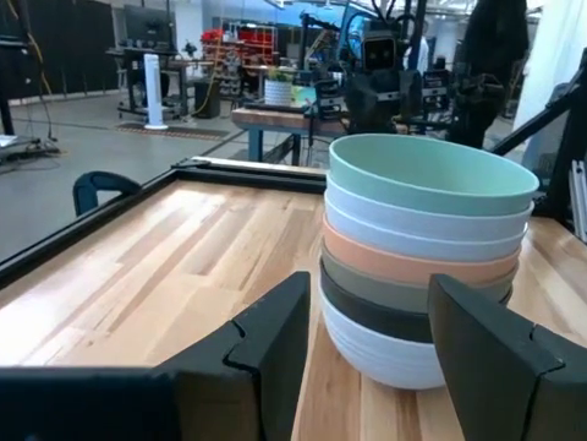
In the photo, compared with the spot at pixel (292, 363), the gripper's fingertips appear higher.
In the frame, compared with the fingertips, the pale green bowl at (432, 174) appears higher.
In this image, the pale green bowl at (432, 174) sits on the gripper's right.
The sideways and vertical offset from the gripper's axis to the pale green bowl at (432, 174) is 7.1 cm to the right and 2.4 cm down.
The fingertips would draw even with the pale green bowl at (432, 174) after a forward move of 25.4 cm.
